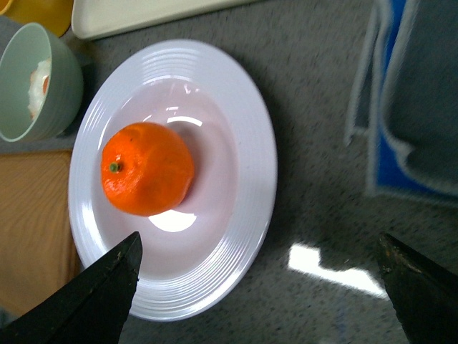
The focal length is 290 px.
Question: What left-right shift would put the TCP in line with the orange at (147, 166)?
Options: 2.6 inches left | 2.6 inches right
Answer: 2.6 inches left

Question: How much does the wrist need to advance for the fingertips to be even with the plate at (183, 85)?
Options: 6.7 inches | 1.5 inches | 14.1 inches | 3.2 inches
Answer: 6.7 inches

Question: How far is the plate at (183, 85) from the tool's pointing line, up or down, in the wrist camera image, in inches?
Answer: 0.6 inches up

Question: teleop check: sideways distance from claw to the plate at (183, 85)?
Options: 1.9 inches right | 1.9 inches left
Answer: 1.9 inches left

Question: Determine the axial distance between the fingertips and the green bowl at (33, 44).
Options: 5.7 inches | 2.9 inches | 11.4 inches
Answer: 11.4 inches

Question: The green bowl left of the gripper?
Options: No | Yes
Answer: Yes

Question: How far in front of the end effector tip, along its axis, is the orange at (147, 166)?
Options: 2.0 inches | 0.5 inches | 1.0 inches | 3.9 inches
Answer: 3.9 inches

Question: In the eye-in-hand camera, how far vertically is the green bowl from the gripper's approach line?
Options: 1.4 inches up | 1.4 inches down
Answer: 1.4 inches up

